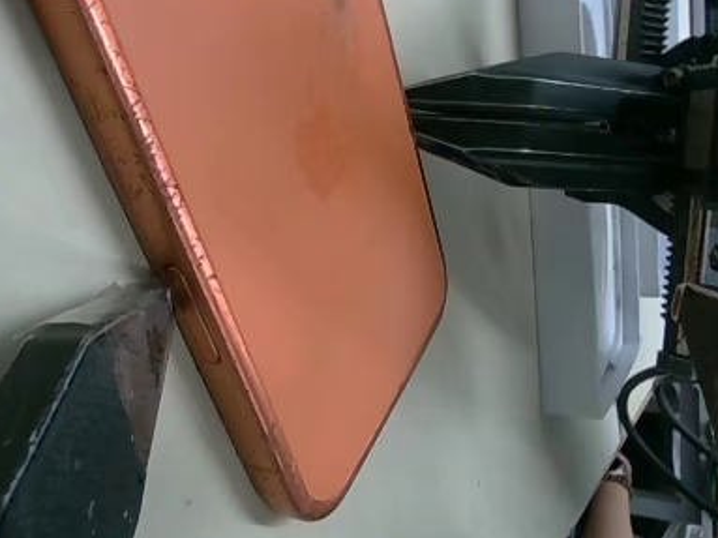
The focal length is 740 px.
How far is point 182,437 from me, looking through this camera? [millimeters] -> Looks like 108 mm.
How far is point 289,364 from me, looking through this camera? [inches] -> Estimated at 4.5 in.
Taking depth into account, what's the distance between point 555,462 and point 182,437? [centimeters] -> Estimated: 21.1 cm.
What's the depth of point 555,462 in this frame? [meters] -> Point 555,462 sits about 0.286 m away.
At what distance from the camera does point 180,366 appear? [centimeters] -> Approximately 10.6 cm.
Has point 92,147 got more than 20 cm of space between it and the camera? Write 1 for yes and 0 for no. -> 0
